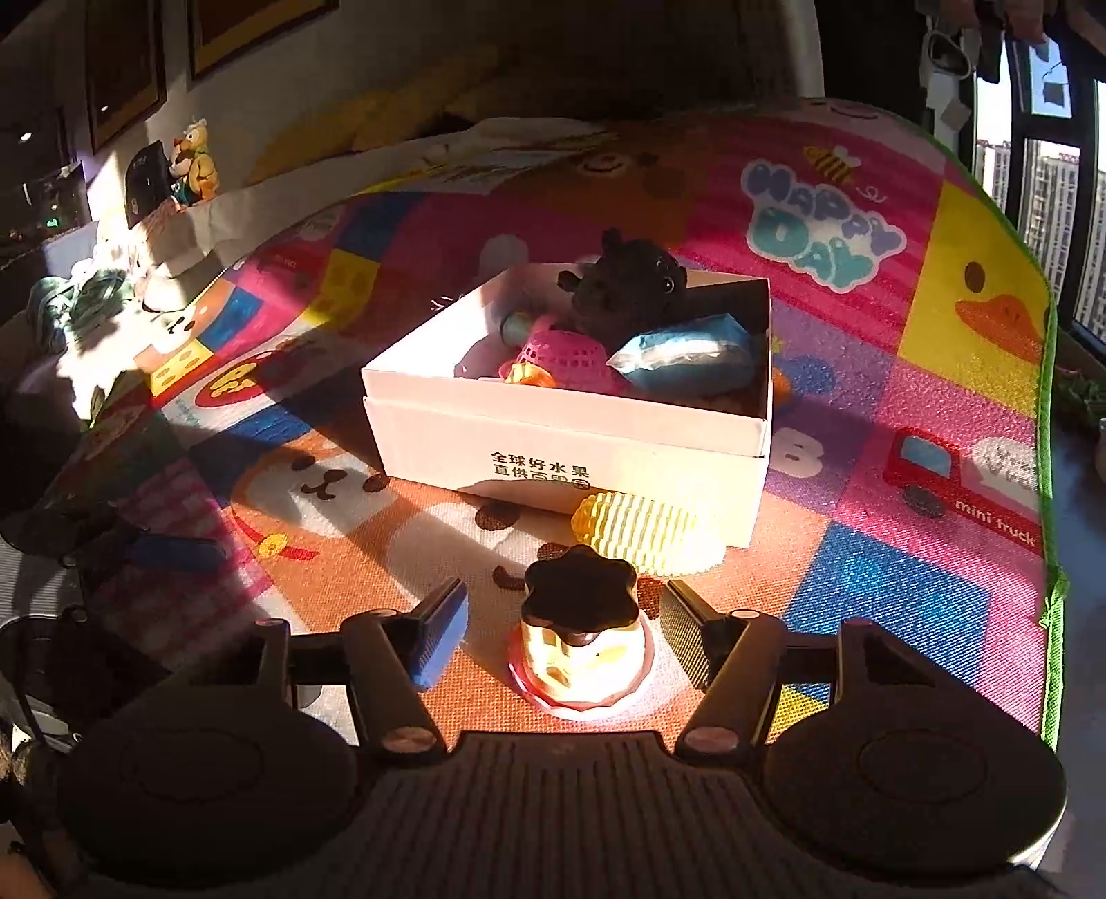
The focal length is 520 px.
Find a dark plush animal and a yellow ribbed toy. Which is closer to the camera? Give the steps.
Dark plush animal: pixel (625, 287), depth ≈ 30.3 cm
Yellow ribbed toy: pixel (639, 529), depth ≈ 20.2 cm
Depths: 20.2 < 30.3
Closer to the camera: yellow ribbed toy
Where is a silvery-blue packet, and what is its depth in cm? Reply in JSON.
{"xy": [683, 353], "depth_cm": 24.7}
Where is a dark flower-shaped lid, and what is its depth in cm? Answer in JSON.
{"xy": [578, 639], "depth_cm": 12.1}
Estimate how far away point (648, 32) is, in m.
0.838
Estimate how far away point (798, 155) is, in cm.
34.9
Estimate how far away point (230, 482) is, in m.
0.286
